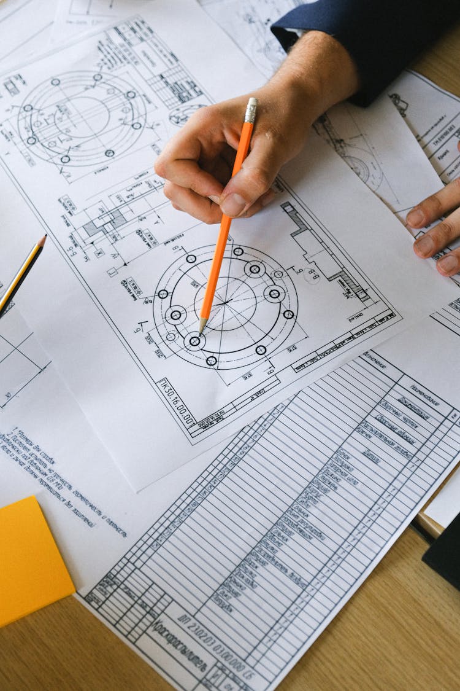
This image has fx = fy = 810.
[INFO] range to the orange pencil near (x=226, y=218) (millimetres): 579
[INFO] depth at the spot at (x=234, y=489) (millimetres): 534
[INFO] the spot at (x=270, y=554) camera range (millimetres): 518
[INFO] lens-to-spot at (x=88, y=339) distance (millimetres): 570
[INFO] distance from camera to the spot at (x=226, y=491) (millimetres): 533
